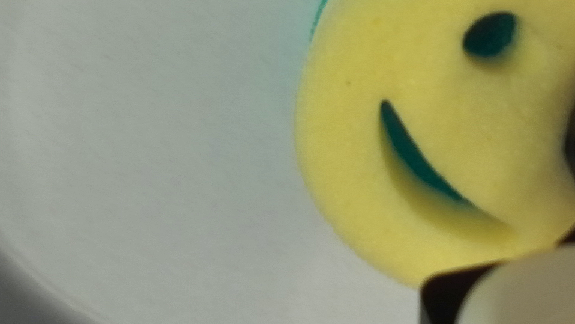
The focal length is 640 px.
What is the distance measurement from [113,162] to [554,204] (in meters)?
0.128

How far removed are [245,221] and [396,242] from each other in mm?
68

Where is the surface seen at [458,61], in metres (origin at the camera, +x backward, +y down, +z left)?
(-0.137, -0.022, -0.038)

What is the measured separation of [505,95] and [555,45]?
0.61 inches

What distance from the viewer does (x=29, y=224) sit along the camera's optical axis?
21.7 cm

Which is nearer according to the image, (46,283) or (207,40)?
(207,40)

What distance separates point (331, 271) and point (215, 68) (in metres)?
0.086

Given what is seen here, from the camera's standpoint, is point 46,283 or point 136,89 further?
point 46,283

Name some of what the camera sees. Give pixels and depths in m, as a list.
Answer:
- gray plate (111, 94): 0.188 m
- sponge (446, 45): 0.136 m

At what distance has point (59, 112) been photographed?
0.630 feet

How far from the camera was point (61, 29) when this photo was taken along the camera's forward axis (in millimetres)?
177

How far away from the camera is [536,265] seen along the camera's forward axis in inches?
2.94

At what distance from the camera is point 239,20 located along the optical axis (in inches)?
6.85

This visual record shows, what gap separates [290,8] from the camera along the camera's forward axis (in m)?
0.171

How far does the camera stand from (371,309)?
9.37 inches

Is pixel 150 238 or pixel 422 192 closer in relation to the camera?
pixel 422 192

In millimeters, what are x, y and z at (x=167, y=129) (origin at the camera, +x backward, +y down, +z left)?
(-194, -10, 35)

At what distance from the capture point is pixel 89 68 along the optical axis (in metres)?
0.183
